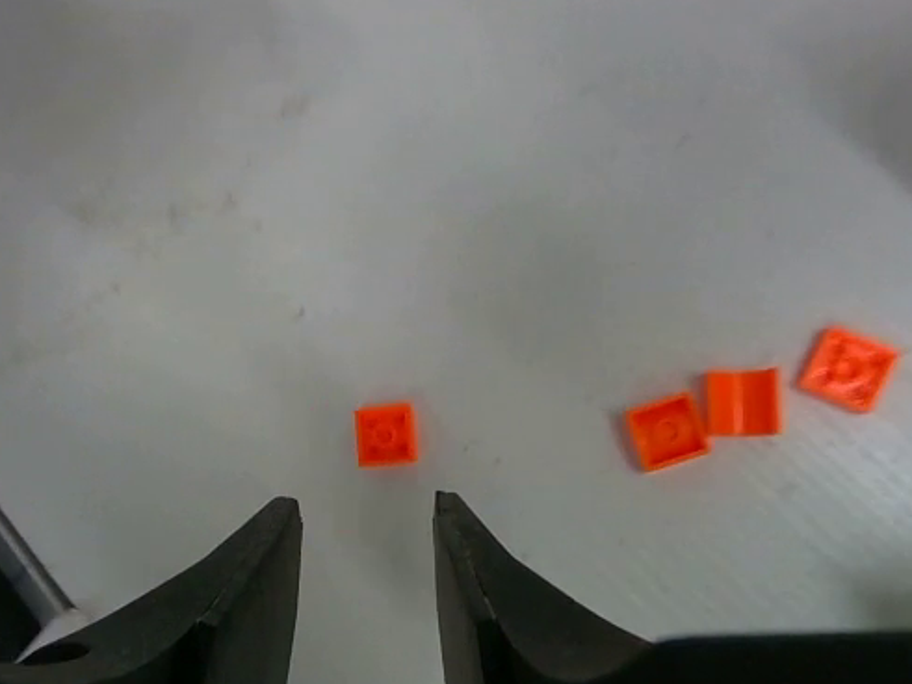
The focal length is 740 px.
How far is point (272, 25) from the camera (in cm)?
22.4
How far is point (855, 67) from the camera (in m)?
0.17
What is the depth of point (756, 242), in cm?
17.9
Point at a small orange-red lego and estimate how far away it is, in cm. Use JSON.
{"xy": [847, 368], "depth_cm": 17.0}
